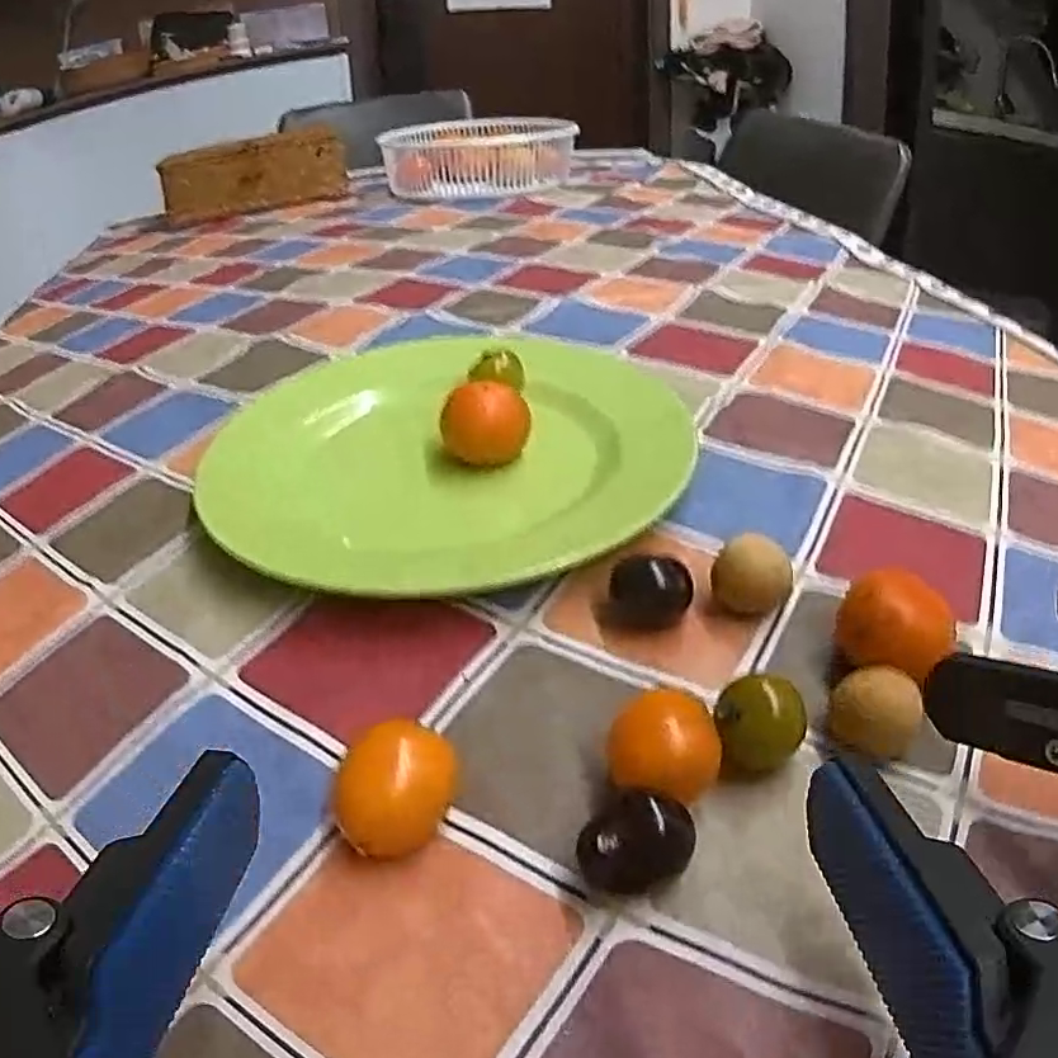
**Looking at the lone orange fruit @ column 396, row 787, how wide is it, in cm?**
approximately 3.0cm

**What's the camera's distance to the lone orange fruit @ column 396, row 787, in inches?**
approximately 7.3in

